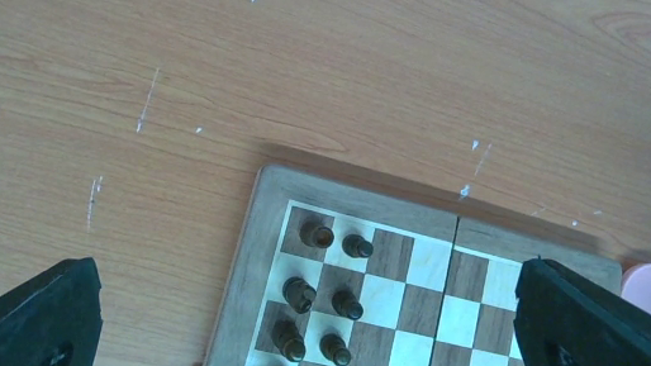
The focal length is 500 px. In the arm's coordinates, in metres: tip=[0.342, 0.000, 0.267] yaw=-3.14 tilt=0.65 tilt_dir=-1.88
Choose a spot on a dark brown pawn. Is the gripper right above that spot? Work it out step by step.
Dark brown pawn: at (333, 348)
Going straight down, the gripper lands at: (224, 226)
Error right in the picture ≈ 0.067 m
Error up in the picture ≈ -0.072 m
Picture right, in the arm's axes = (cos(yaw), sin(yaw)) = (cos(-3.14), sin(-3.14)) = (-1.000, -0.002)
Picture up, in the arm's axes = (-sin(yaw), cos(yaw)) = (0.002, -1.000)
Move = error right × picture right + error up × picture up = 0.067 × (-1.000, -0.002) + (-0.072) × (0.002, -1.000) = (-0.067, 0.072) m
New position = tip + move = (0.342, 0.000) + (-0.067, 0.072) = (0.275, 0.072) m
Distance to move = √((-0.067)² + 0.072²) = 0.098 m
Lined up (within 0.02 m)? 0.098 ≥ 0.02, so no
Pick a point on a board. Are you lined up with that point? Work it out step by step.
Board: at (432, 346)
Going straight down, the gripper lands at: (224, 226)
Error right in the picture ≈ 0.139 m
Error up in the picture ≈ -0.078 m
Picture right, in the arm's axes = (cos(yaw), sin(yaw)) = (cos(-3.14), sin(-3.14)) = (-1.000, -0.002)
Picture up, in the arm's axes = (-sin(yaw), cos(yaw)) = (0.002, -1.000)
Move = error right × picture right + error up × picture up = 0.139 × (-1.000, -0.002) + (-0.078) × (0.002, -1.000) = (-0.139, 0.078) m
New position = tip + move = (0.342, 0.000) + (-0.139, 0.078) = (0.203, 0.078) m
Distance to move = √((-0.139)² + 0.078²) = 0.159 m
Lined up (within 0.02 m)? 0.159 ≥ 0.02, so no
